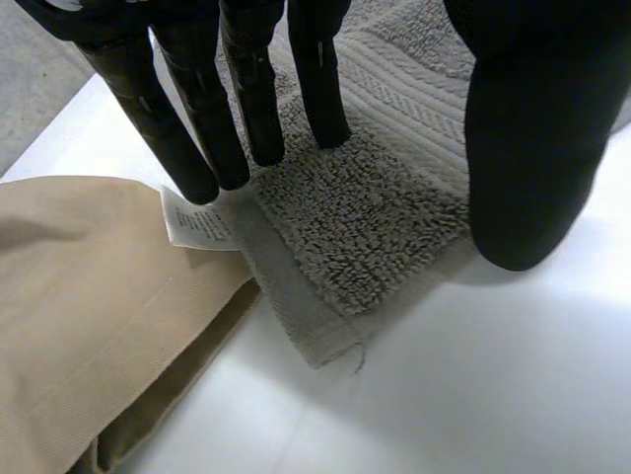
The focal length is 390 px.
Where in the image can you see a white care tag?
[198,218]

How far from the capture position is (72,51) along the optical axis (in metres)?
0.48

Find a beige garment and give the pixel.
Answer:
(88,316)

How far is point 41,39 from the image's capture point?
1.479 ft
